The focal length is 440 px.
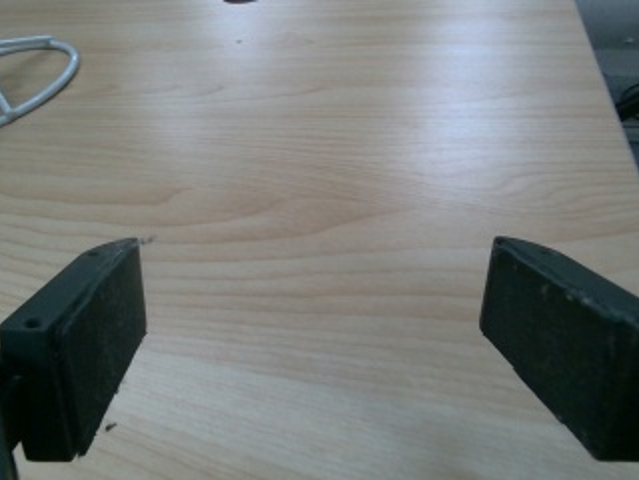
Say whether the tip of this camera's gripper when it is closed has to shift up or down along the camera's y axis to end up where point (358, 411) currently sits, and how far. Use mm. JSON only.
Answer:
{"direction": "down", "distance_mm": 47}

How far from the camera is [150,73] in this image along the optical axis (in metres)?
0.293

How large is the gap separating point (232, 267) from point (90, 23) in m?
0.332

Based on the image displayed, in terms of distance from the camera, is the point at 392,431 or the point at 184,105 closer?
the point at 392,431

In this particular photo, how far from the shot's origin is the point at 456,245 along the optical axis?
0.177m

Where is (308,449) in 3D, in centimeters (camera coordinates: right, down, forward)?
(-0.4, 6.3, 13.0)

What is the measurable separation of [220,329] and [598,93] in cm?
22.2

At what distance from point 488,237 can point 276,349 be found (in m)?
0.094

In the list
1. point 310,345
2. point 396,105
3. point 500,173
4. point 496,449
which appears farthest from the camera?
point 396,105

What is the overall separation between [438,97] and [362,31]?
0.307 ft

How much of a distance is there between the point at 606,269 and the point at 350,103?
0.147 metres

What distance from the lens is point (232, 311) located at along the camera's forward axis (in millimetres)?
163

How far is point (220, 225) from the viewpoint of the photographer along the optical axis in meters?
0.193

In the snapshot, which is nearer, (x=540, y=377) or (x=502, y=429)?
(x=540, y=377)

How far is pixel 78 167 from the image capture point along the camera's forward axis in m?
0.229

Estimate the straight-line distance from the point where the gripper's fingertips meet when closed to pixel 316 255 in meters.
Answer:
0.065

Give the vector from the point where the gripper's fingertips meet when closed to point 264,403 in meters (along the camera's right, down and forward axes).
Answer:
(-0.016, 0.047, 0.027)

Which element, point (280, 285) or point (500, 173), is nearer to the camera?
point (280, 285)

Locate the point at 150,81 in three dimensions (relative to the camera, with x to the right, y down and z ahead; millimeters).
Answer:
(-115, -108, 286)

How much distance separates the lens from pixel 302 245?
7.17 inches

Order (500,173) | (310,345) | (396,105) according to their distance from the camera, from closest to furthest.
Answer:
(310,345)
(500,173)
(396,105)

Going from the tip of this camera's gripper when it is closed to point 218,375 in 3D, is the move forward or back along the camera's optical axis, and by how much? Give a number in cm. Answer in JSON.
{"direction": "forward", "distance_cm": 3.4}

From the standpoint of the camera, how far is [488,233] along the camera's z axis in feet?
0.591

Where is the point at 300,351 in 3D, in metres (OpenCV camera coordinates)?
(-0.007, 0.039, 0.151)

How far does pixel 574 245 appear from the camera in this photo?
174mm

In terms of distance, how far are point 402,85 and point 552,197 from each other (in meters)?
0.108

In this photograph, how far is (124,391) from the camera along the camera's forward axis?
0.475 feet
